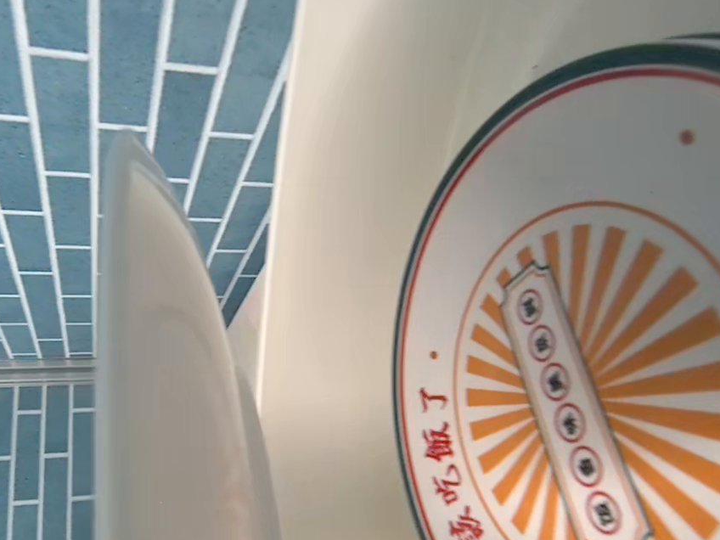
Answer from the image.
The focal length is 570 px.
Input: Please estimate how far the surface at (572, 110) lies from the surface at (663, 200).
Output: 1.4 inches
Input: Depth estimate for the surface at (567, 212), please.
Output: 7.6 inches
Input: camera to the surface at (663, 200) distance pls
Output: 6.5 inches
Input: Which of the two, the surface at (57, 452) or the surface at (435, 143), is further from the camera?
Output: The surface at (57, 452)
Input: In this picture, how far from the camera is the surface at (572, 110)?
Output: 7.3 inches
Input: How far does the surface at (386, 130) lie from the point of view of this shot?
Output: 10.1 inches
Input: Distance between the surface at (435, 143) and the surface at (567, 212) please
Output: 3.3 inches
Input: how far between the surface at (386, 130) and the surface at (379, 317)
Output: 3.1 inches
